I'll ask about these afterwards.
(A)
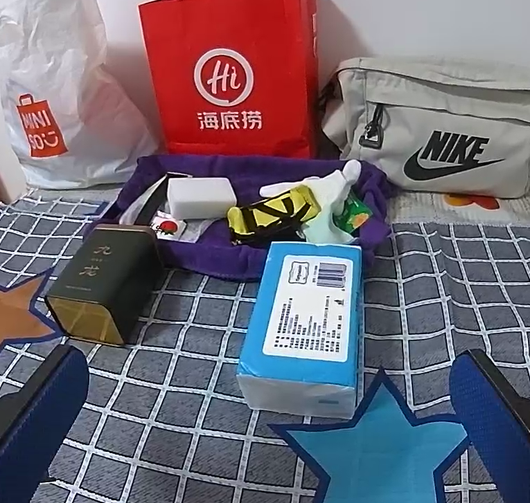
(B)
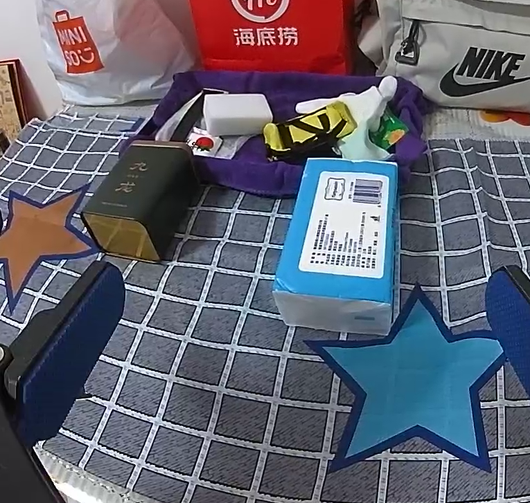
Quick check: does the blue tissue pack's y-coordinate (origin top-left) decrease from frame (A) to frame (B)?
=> Yes.
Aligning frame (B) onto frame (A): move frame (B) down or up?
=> Down.
